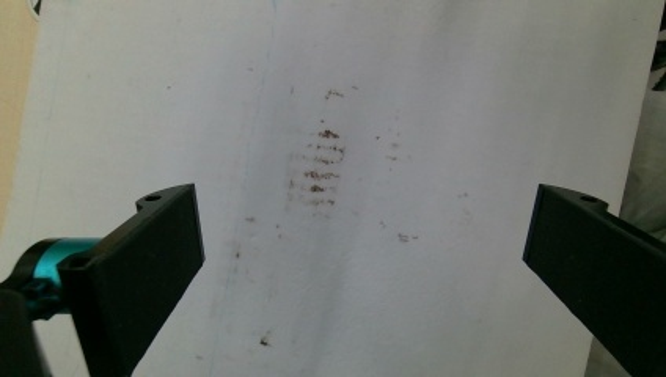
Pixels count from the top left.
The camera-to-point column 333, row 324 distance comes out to 278 mm.
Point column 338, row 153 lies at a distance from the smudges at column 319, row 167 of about 19 mm.
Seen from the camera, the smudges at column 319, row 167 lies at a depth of 280 mm.
